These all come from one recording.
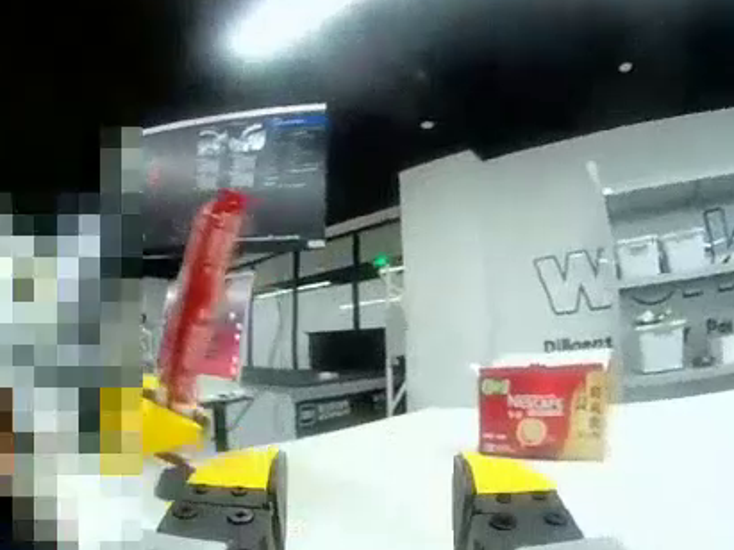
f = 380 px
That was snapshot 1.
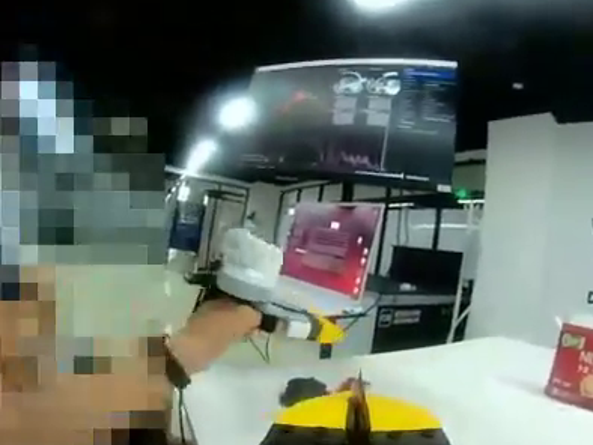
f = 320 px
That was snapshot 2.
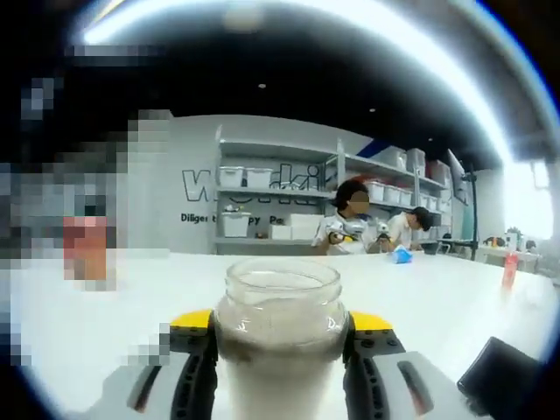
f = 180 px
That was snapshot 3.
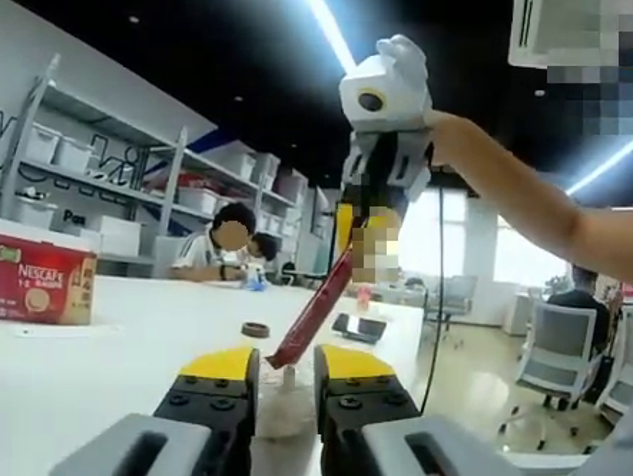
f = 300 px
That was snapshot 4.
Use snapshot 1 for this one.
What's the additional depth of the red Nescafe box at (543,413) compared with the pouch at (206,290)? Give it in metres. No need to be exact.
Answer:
0.4 m
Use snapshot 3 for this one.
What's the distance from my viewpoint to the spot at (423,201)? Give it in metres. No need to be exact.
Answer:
2.5 m
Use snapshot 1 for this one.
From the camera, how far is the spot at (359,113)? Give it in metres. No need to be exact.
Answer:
2.6 m
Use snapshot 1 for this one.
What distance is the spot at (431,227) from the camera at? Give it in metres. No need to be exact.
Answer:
3.1 m
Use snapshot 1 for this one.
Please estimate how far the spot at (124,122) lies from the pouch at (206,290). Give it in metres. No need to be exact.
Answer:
3.1 m
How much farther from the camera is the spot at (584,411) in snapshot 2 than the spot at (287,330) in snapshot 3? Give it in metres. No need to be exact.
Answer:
0.3 m
